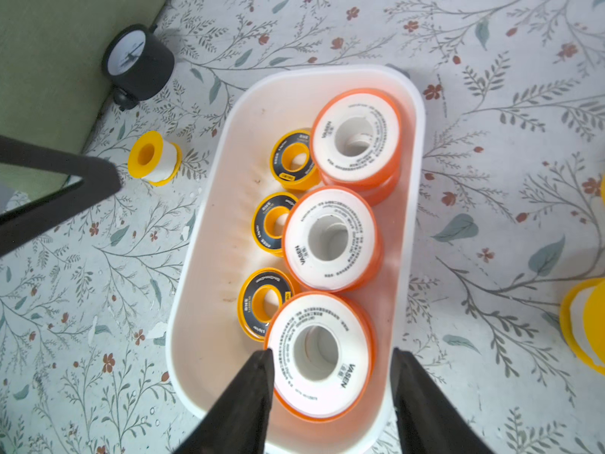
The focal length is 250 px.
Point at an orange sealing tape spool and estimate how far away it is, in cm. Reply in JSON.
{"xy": [337, 335], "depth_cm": 16.3}
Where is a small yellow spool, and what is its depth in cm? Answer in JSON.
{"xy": [155, 155], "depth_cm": 30.2}
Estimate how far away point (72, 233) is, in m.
0.352
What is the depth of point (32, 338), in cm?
32.3
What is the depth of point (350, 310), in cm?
16.4
